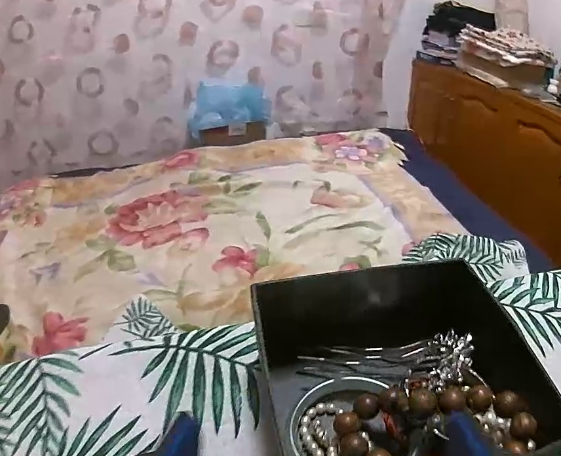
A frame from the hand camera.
Prompt: Does pixel (371, 48) appear deeper in the image than pixel (353, 406)? True or false?
Response: True.

Prompt: Does pixel (307, 44) appear deeper in the image than pixel (180, 212)? True or false?
Response: True.

Prompt: Does pixel (430, 41) appear deeper in the image than pixel (462, 432)? True or false?
Response: True.

Prompt: depth from camera for pixel (431, 302)
Answer in meters.
Response: ~0.228 metres.

Prompt: Taking depth into account, what's the distance between pixel (180, 212) and pixel (431, 302)? Answer in meters.
Response: ~0.855 metres.

Prompt: What's the length of the vector from pixel (371, 48) to pixel (462, 432)? Answer in meters.
Response: ~2.100 metres.

